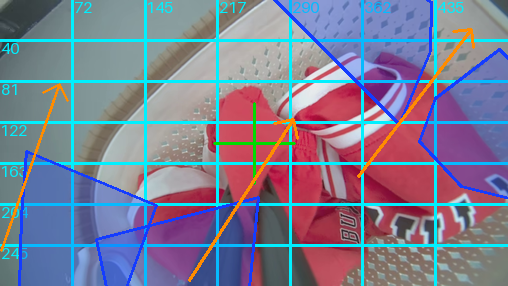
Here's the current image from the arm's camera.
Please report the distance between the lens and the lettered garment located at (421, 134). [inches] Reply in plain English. From the lens, the lettered garment located at (421, 134) is about 4.8 inches away.
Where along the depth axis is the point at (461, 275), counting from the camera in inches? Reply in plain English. The point at (461, 275) has a depth from the camera of 4.8 inches.
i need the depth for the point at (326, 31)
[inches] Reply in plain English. From the viewpoint of this photo, the point at (326, 31) is 6.7 inches away.
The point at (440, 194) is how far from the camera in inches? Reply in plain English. The point at (440, 194) sits 4.0 inches from the camera.
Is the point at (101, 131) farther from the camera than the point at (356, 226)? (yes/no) No
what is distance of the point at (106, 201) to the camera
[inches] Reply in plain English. The camera sees the point at (106, 201) at a depth of 4.8 inches.
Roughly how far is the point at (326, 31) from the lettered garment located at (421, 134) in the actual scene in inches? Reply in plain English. In the real scene, the point at (326, 31) and the lettered garment located at (421, 134) are separated by 4.4 inches, point to point.
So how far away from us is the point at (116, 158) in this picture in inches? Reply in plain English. The point at (116, 158) appears at a camera distance of 5.0 inches.
